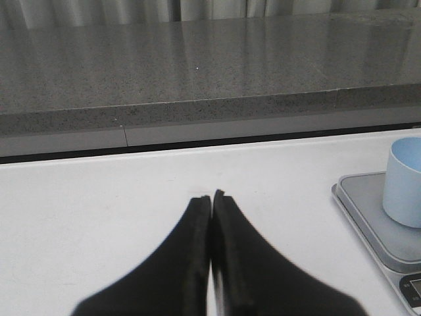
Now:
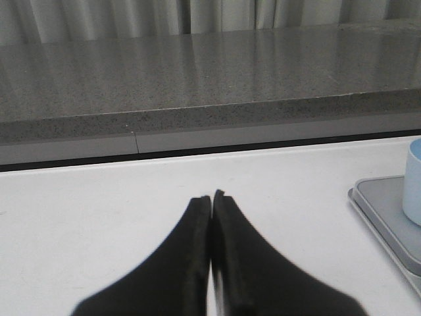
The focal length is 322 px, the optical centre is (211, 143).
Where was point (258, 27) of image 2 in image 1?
[249, 16]
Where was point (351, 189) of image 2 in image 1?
[335, 185]
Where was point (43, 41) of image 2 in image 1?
[28, 27]
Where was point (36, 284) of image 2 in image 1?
[27, 280]
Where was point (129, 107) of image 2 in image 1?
[118, 101]
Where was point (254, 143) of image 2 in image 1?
[243, 136]
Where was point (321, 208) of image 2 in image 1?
[306, 203]
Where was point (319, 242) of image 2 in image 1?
[302, 237]
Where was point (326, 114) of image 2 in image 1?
[313, 109]
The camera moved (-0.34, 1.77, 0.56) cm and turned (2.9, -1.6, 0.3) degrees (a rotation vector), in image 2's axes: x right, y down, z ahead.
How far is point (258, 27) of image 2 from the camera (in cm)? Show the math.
Same point in image 1: (249, 16)
Lens distortion: small
Corrected for the turn = (249, 16) rotated by (-2.9, 1.6, -0.3) degrees = (257, 34)
Disparity in y = 34 − 27 = 7 px, too small to triangulate
Depth by eye ≈ 109.9 cm
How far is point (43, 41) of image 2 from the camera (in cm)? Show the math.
Same point in image 1: (28, 27)
Lens distortion: small
Corrected for the turn = (28, 27) rotated by (-2.9, 1.6, -0.3) degrees = (42, 48)
Disparity in y = 48 − 41 = 7 px, too small to triangulate
Depth by eye ≈ 106.7 cm
